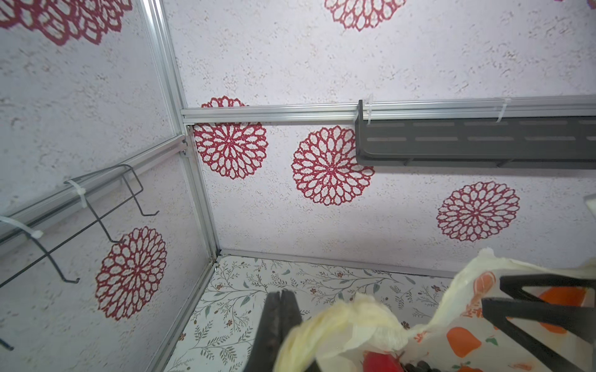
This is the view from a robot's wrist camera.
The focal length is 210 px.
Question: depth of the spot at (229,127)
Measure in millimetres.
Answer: Close to 525 mm.

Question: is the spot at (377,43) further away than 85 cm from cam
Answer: No.

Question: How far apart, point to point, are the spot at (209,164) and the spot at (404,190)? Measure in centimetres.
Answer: Estimated: 51.7 cm.

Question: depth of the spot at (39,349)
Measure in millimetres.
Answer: The spot at (39,349) sits about 281 mm away.

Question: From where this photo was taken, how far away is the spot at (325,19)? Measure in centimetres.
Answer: The spot at (325,19) sits about 39.2 cm away.

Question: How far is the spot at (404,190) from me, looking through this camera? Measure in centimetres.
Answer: 52.2 cm from the camera.

